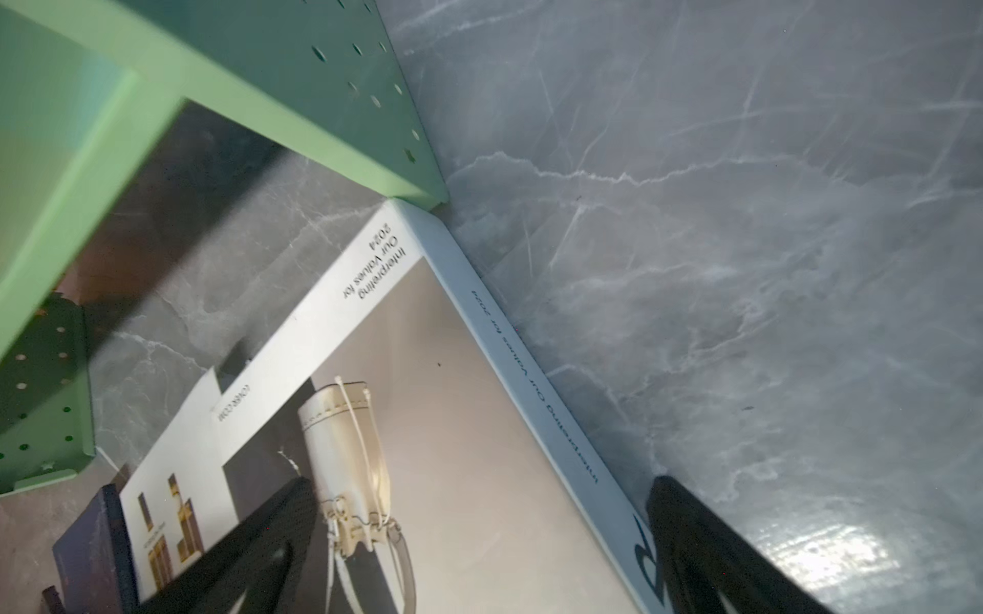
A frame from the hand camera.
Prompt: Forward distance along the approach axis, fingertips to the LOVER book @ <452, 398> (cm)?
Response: 4.3 centimeters.

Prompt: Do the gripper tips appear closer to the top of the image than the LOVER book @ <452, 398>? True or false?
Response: False.

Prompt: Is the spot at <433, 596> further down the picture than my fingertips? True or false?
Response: True.

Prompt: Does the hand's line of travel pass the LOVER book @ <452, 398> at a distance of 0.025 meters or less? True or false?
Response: True.

